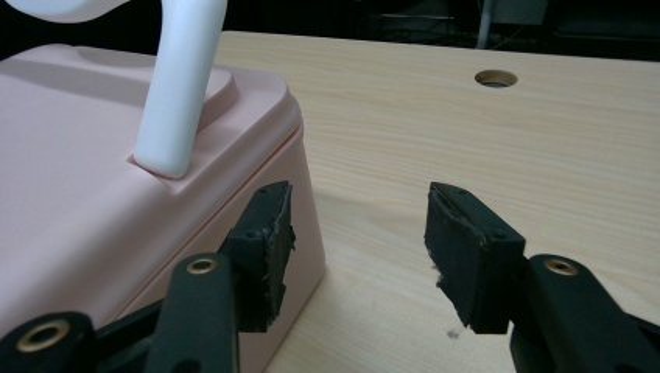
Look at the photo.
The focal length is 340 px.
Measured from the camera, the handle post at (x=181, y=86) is 0.110m away.
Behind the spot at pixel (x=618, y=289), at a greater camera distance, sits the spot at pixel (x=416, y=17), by 1.922m.
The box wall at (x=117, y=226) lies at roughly 0.103m from the camera.
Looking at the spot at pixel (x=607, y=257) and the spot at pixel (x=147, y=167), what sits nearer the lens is the spot at pixel (x=147, y=167).
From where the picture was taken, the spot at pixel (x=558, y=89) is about 0.388m away.
